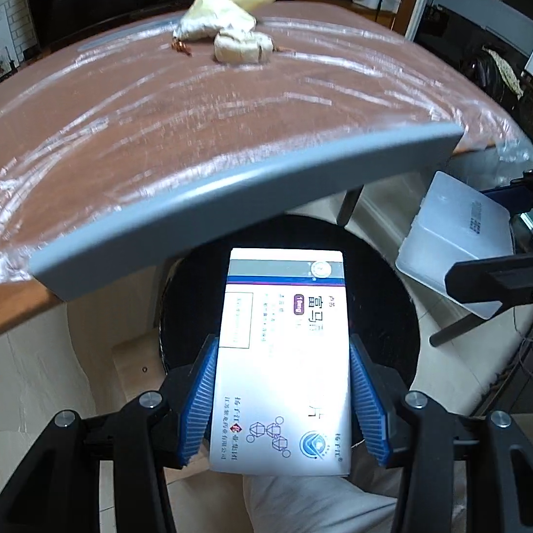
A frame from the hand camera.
- range to the white medicine box at 285,359: 10.1 centimetres
- the black trash bin at 382,305 distance from the plastic box at 455,242: 16.6 centimetres
- the black trash bin camera depth: 26.1 centimetres
- required jaw opening for the white medicine box at 285,359: 4.7 centimetres
